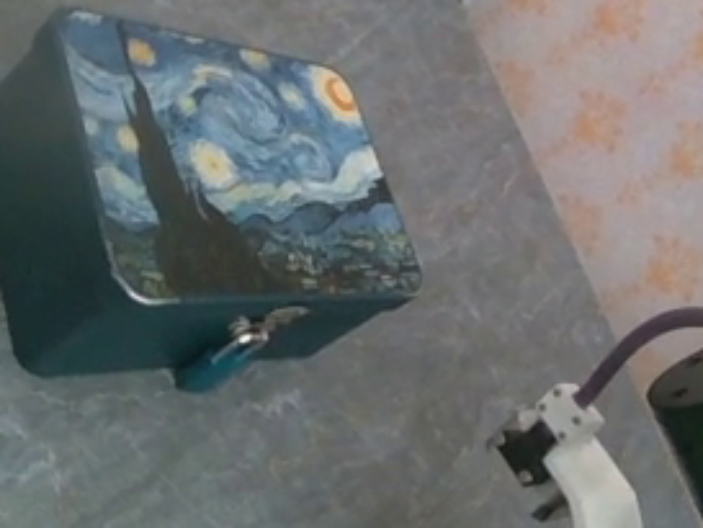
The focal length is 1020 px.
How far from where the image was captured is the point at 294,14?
65.6 cm

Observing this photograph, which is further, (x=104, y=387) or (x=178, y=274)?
(x=104, y=387)

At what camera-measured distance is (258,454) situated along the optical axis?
1.528 feet

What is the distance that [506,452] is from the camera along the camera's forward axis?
0.43 m

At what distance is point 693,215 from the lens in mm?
801

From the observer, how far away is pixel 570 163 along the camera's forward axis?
87.4 cm

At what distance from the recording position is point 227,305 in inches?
15.39

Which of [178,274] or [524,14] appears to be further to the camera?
[524,14]

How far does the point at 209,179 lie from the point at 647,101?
1.714 feet

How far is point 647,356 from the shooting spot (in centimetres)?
82.9

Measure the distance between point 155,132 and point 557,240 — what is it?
0.43m

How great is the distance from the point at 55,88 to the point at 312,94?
141 millimetres

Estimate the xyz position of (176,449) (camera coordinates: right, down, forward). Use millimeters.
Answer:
(-72, 76, 435)

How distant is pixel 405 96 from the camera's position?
2.325ft

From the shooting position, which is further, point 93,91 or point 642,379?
point 642,379

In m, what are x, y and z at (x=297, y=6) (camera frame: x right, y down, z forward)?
(-0.036, -0.172, 0.664)

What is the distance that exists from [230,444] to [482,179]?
341 mm

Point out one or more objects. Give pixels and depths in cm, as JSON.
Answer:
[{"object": "padlock", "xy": [220, 359], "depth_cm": 43.7}, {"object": "box", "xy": [220, 191], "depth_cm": 41.0}]
